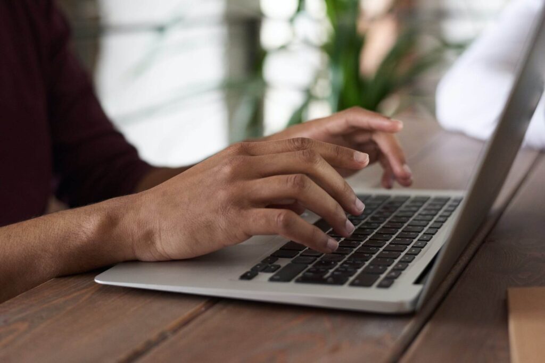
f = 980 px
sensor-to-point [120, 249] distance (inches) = 31.3
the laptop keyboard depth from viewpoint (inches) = 31.0
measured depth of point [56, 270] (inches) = 31.6
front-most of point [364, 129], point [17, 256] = point [17, 256]
